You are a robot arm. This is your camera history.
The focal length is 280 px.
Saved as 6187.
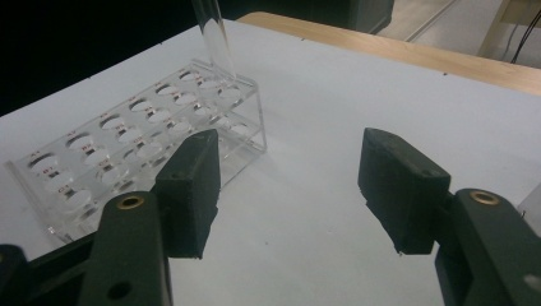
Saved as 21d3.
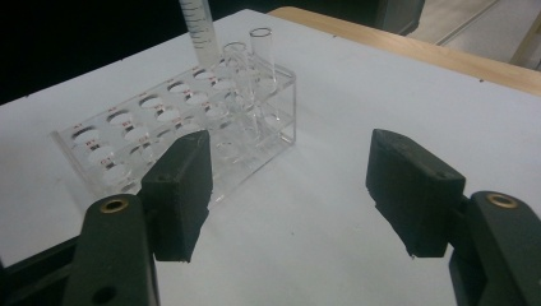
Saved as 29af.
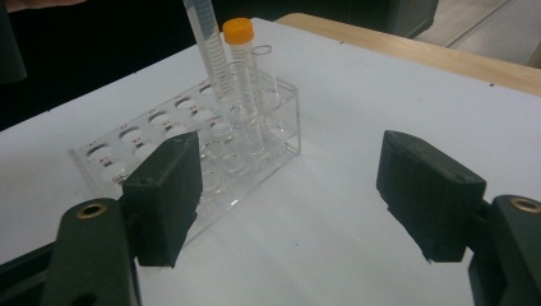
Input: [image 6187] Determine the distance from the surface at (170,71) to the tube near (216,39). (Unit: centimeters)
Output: 23.4cm
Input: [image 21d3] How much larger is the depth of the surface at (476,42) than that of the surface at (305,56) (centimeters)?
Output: 141.4cm
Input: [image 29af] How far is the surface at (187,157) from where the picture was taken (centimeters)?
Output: 8.8cm
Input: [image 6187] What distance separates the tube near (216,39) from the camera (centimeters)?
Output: 17.8cm
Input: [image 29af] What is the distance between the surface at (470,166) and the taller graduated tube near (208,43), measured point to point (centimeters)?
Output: 23.0cm
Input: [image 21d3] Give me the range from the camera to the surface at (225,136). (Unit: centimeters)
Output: 19.6cm
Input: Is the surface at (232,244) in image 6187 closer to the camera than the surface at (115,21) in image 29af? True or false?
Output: True
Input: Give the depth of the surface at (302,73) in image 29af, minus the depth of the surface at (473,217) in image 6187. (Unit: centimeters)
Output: 30.3cm
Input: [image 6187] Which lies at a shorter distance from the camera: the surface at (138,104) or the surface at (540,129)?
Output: The surface at (138,104)
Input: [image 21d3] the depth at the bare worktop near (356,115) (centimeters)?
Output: 28.3cm
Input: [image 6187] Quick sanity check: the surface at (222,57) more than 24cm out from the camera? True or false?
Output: False
